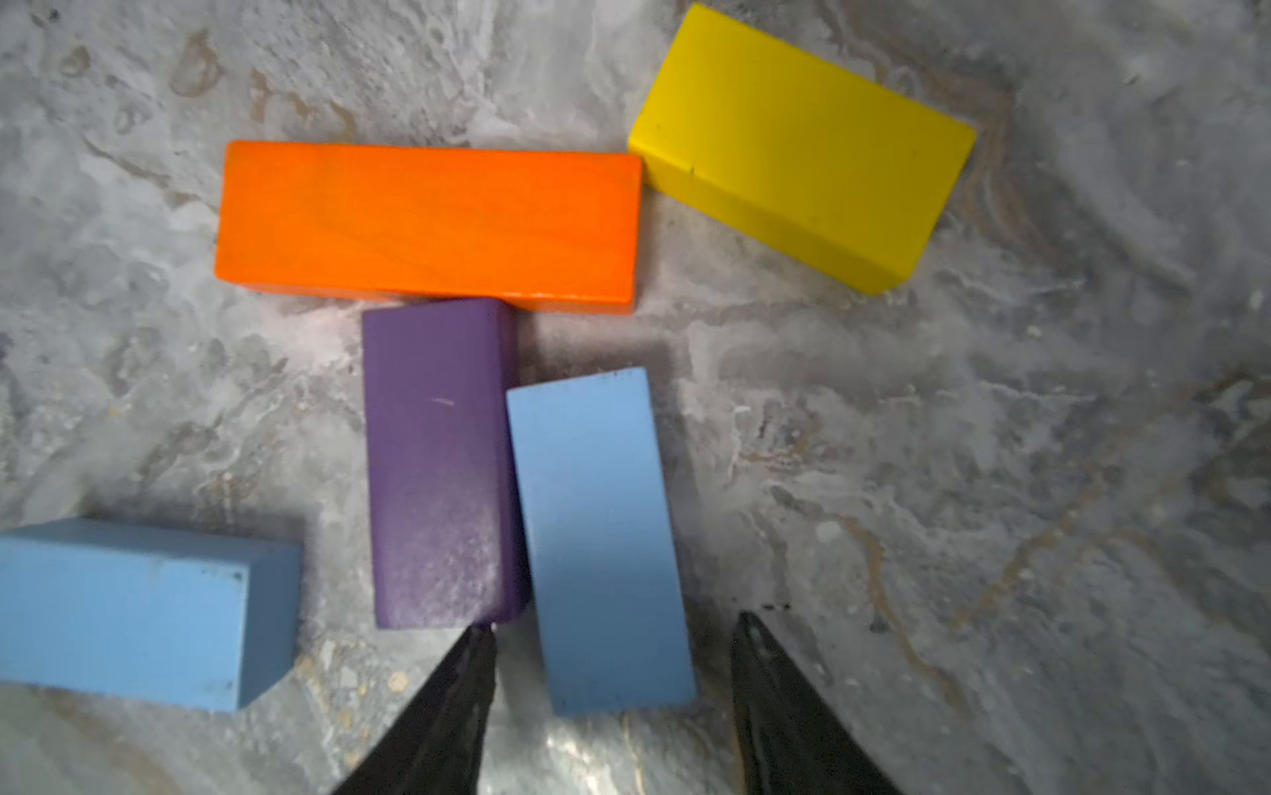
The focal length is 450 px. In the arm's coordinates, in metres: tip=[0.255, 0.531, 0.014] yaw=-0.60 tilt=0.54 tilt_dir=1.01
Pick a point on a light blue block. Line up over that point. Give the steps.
Light blue block: pixel (598, 537)
Going straight down, the gripper lands at: (618, 642)
Error right in the picture ≈ -0.004 m
Error up in the picture ≈ 0.024 m
Picture right, in the arm's axes = (cos(yaw), sin(yaw)) = (cos(-0.60), sin(-0.60)) = (0.825, -0.565)
Picture up, in the arm's axes = (-sin(yaw), cos(yaw)) = (0.565, 0.825)
Move = error right × picture right + error up × picture up = -0.004 × (0.825, -0.565) + 0.024 × (0.565, 0.825) = (0.010, 0.022) m
Target = tip + move = (0.255, 0.531) + (0.010, 0.022) = (0.265, 0.553) m
Length of the move = √(0.010² + 0.022²) = 0.024 m
Lined up before moving (within 0.02 m)? 0.024 ≥ 0.02, so no
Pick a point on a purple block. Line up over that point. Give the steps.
Purple block: pixel (440, 460)
Going straight down, the gripper lands at: (618, 642)
Error right in the picture ≈ -0.036 m
Error up in the picture ≈ 0.036 m
Picture right, in the arm's axes = (cos(yaw), sin(yaw)) = (cos(-0.60), sin(-0.60)) = (0.825, -0.565)
Picture up, in the arm's axes = (-sin(yaw), cos(yaw)) = (0.565, 0.825)
Move = error right × picture right + error up × picture up = -0.036 × (0.825, -0.565) + 0.036 × (0.565, 0.825) = (-0.009, 0.050) m
Target = tip + move = (0.255, 0.531) + (-0.009, 0.050) = (0.246, 0.581) m
Length of the move = √((-0.009)² + 0.050²) = 0.051 m
Lined up before moving (within 0.02 m)? 0.051 ≥ 0.02, so no
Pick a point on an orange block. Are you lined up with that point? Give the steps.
Orange block: pixel (427, 224)
Going straight down, the gripper lands at: (618, 642)
Error right in the picture ≈ -0.040 m
Error up in the picture ≈ 0.082 m
Picture right, in the arm's axes = (cos(yaw), sin(yaw)) = (cos(-0.60), sin(-0.60)) = (0.825, -0.565)
Picture up, in the arm's axes = (-sin(yaw), cos(yaw)) = (0.565, 0.825)
Move = error right × picture right + error up × picture up = -0.040 × (0.825, -0.565) + 0.082 × (0.565, 0.825) = (0.013, 0.090) m
Target = tip + move = (0.255, 0.531) + (0.013, 0.090) = (0.268, 0.621) m
Length of the move = √(0.013² + 0.090²) = 0.091 m
Lined up (within 0.02 m)? 0.091 ≥ 0.02, so no
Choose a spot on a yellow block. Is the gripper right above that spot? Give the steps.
Yellow block: pixel (798, 144)
Going straight down, the gripper lands at: (618, 642)
Error right in the picture ≈ 0.034 m
Error up in the picture ≈ 0.094 m
Picture right, in the arm's axes = (cos(yaw), sin(yaw)) = (cos(-0.60), sin(-0.60)) = (0.825, -0.565)
Picture up, in the arm's axes = (-sin(yaw), cos(yaw)) = (0.565, 0.825)
Move = error right × picture right + error up × picture up = 0.034 × (0.825, -0.565) + 0.094 × (0.565, 0.825) = (0.081, 0.058) m
Target = tip + move = (0.255, 0.531) + (0.081, 0.058) = (0.336, 0.589) m
Length of the move = √(0.081² + 0.058²) = 0.100 m
Lined up (within 0.02 m)? 0.100 ≥ 0.02, so no
